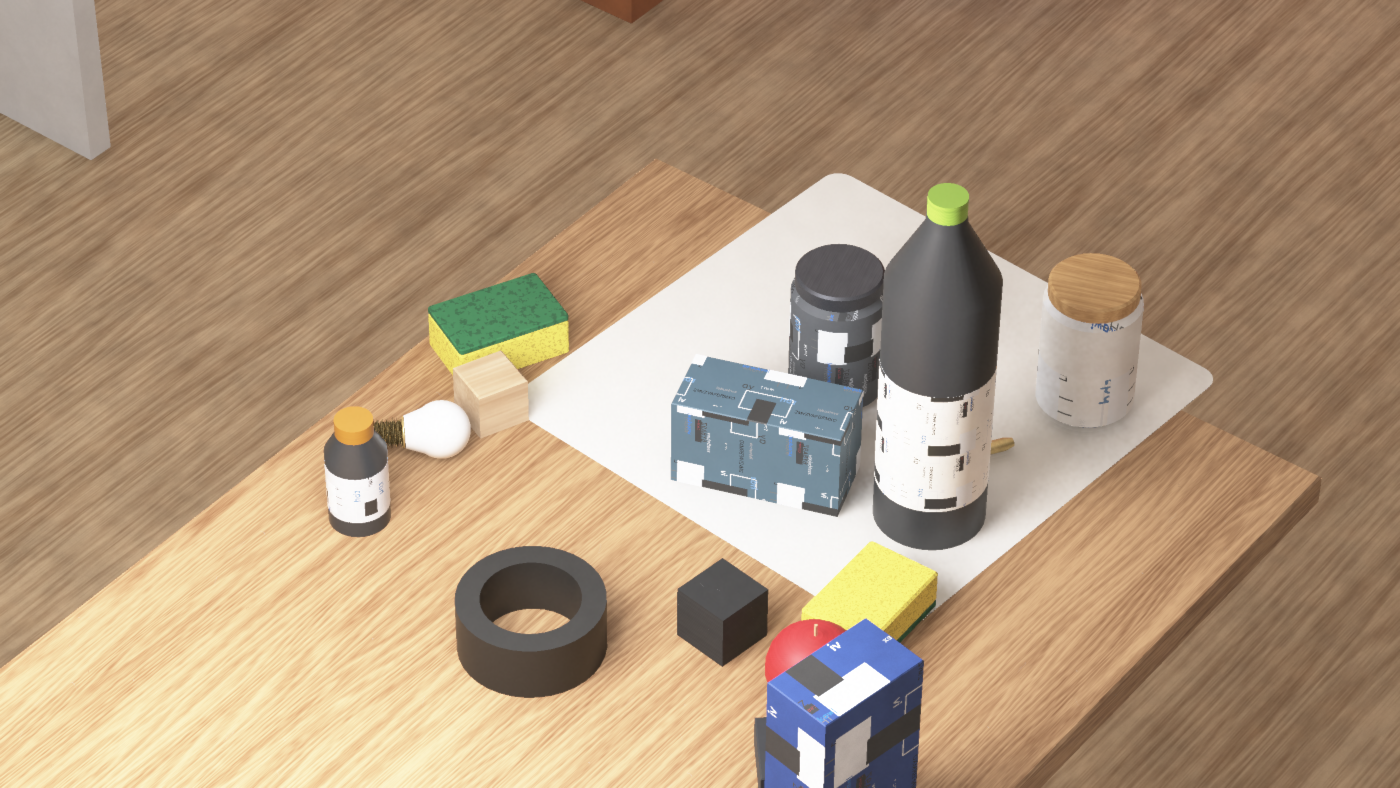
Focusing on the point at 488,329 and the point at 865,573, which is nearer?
the point at 865,573

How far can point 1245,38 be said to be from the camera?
4.861 metres

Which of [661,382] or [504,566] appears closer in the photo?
[504,566]

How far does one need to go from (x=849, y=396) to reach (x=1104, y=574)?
238mm

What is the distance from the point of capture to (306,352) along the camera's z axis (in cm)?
440.0

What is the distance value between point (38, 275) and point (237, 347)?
0.267 m

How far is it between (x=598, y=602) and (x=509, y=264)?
1.627 m

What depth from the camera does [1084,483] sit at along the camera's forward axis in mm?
3101

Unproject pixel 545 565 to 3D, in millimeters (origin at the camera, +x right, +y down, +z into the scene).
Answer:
(-115, 128, 2959)

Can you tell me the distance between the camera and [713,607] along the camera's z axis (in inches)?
115.14

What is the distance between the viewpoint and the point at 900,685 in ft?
8.911

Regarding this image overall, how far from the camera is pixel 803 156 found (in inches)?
184.08

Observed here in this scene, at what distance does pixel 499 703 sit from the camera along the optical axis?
2915 millimetres

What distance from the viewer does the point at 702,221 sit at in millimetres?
3347

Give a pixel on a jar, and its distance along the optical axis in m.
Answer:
(837,317), 3.092 m

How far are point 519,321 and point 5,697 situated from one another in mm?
533

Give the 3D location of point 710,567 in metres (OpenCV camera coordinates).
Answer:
(0.008, 0.129, 2.957)

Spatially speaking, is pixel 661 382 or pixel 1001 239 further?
pixel 1001 239

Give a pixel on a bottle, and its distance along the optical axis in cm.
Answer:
(937, 380), 292.9 cm
